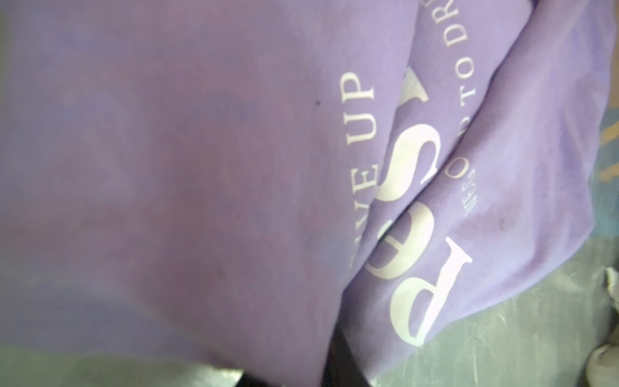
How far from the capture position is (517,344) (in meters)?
0.21

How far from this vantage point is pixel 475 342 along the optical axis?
17.5 cm

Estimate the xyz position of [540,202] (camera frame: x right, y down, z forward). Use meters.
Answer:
(0.149, 0.007, 0.136)

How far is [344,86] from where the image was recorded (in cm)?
7.8

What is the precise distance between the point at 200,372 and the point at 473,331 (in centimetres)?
20.1

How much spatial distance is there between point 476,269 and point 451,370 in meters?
0.10

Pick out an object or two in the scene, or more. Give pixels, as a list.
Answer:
- cloth (201, 168)

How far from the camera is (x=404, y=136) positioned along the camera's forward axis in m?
0.09

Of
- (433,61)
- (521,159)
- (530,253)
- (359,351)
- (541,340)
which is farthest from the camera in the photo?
(541,340)

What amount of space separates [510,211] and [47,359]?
0.675 ft

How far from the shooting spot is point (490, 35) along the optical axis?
9.5 cm

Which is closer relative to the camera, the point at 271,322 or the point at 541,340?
the point at 271,322

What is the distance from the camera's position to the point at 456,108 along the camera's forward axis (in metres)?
0.10

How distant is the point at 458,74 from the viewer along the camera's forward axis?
0.09 meters

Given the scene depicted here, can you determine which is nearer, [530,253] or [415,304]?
[415,304]

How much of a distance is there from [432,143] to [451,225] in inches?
1.52

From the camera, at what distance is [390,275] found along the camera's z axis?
97 millimetres

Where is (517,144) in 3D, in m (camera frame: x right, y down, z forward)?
(0.111, -0.022, 0.112)
